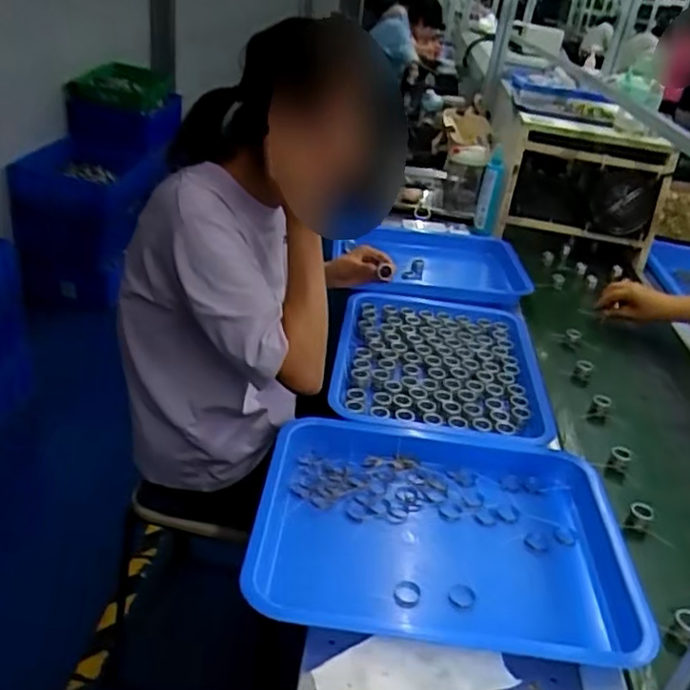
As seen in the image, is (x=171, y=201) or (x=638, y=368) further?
(x=638, y=368)

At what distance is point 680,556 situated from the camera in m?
0.752

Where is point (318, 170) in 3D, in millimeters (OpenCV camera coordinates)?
(-39, -260, 1003)

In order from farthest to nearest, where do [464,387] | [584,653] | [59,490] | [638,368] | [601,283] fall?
[59,490], [601,283], [638,368], [464,387], [584,653]

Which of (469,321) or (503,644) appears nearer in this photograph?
(503,644)

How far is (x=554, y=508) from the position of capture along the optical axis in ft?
2.522

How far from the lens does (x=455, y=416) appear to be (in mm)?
861

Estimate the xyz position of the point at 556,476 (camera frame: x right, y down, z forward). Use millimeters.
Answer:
(248, 154, 791)

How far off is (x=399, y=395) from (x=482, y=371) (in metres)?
0.148

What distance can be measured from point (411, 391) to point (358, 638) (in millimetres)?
370

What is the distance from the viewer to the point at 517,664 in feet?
1.957

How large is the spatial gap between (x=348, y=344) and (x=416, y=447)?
0.229m

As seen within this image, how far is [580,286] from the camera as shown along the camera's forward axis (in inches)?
52.19

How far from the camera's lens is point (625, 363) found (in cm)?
107.8

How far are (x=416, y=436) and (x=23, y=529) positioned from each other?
4.039 ft

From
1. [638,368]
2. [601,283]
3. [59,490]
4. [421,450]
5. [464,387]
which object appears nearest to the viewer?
[421,450]

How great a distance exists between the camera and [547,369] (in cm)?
108.0

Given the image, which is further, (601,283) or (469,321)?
(601,283)

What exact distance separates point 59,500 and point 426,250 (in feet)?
3.674

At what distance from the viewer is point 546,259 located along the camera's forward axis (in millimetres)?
1360

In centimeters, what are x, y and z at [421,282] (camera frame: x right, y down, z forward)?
(13.6, -11.1, 119.8)

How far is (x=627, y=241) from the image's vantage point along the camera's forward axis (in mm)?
1415

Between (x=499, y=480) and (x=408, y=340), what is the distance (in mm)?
280
